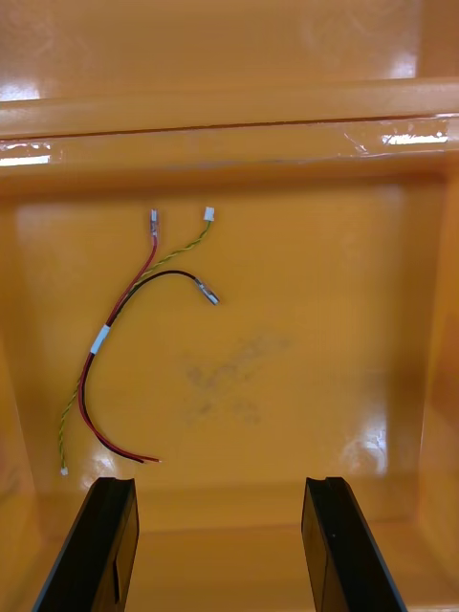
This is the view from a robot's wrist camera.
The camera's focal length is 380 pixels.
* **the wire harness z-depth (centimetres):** 24.9
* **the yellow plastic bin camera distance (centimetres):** 16.9
